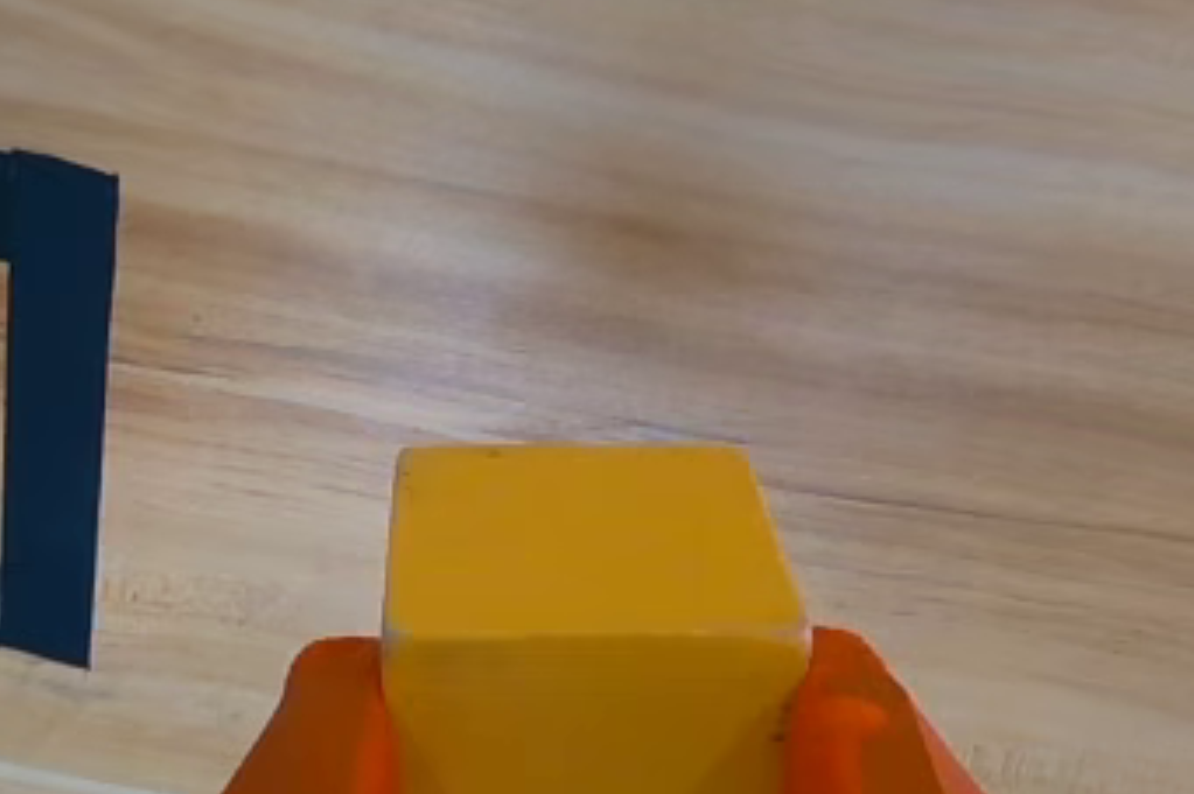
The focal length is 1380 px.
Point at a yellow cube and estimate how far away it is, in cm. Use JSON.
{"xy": [600, 641], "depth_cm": 12.7}
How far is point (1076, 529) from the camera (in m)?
0.261
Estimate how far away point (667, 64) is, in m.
0.233
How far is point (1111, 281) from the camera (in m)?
0.242
